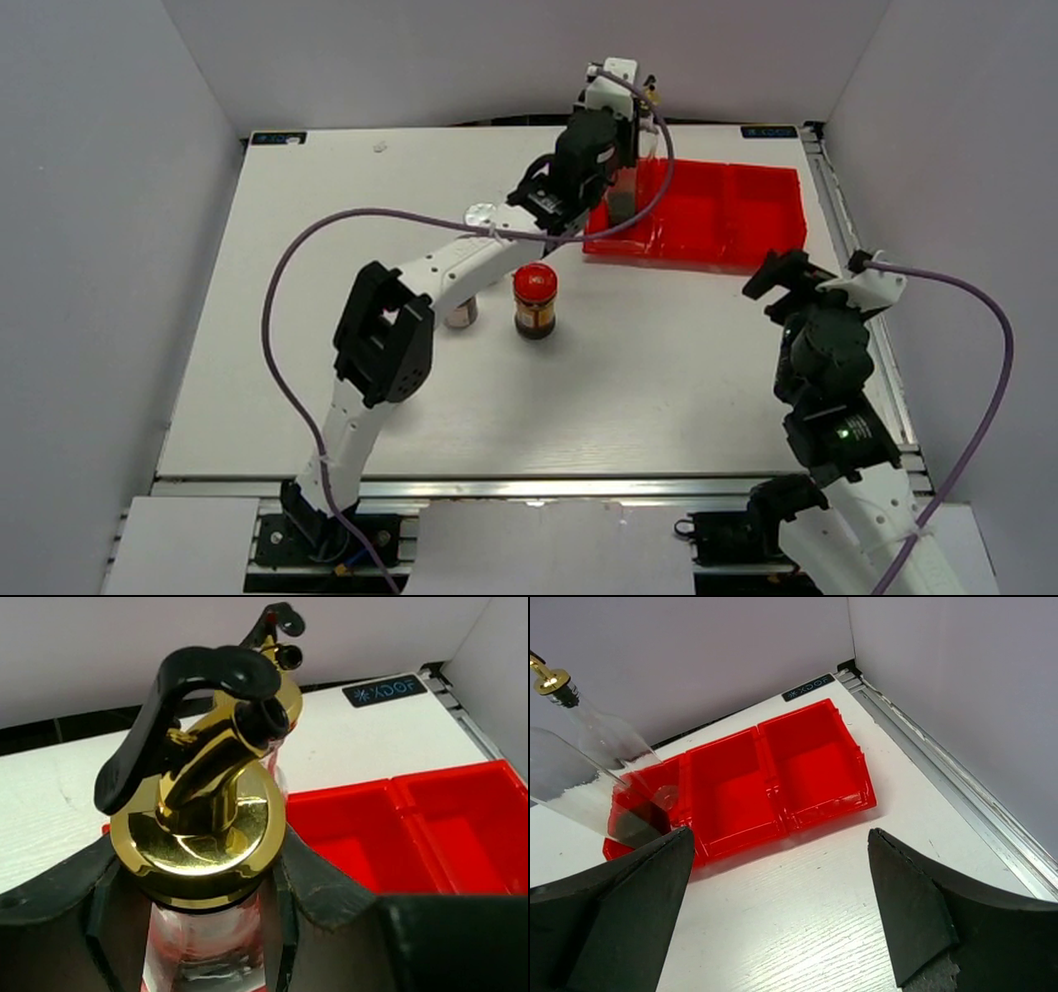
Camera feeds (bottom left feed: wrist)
How far off is the surface at column 494, row 854 from whoever took this picture in cm? -> 47.6 centimetres
Please report the distance between the lens and the surface at column 223, row 627. [cm] -> 47.3 centimetres
need distance the surface at column 201, row 896 to the surface at column 223, row 627
[cm] -> 41.8 centimetres
Please tell me the depth of the surface at column 494, row 599 as seen from the camera. [cm] -> 56.4 centimetres
is the surface at column 30, row 800 further away than 30 centimetres from cam
Write 1 for yes and 0 for no. -> 1
which one closer to camera, the surface at column 201, row 896 or the surface at column 343, row 767? -> The surface at column 201, row 896
From this vantage point, how far off is the surface at column 174, row 810 in cm? -> 9.9 centimetres
Estimate the distance that separates the surface at column 174, row 810 and the surface at column 30, row 800. [cm] -> 38.4 centimetres
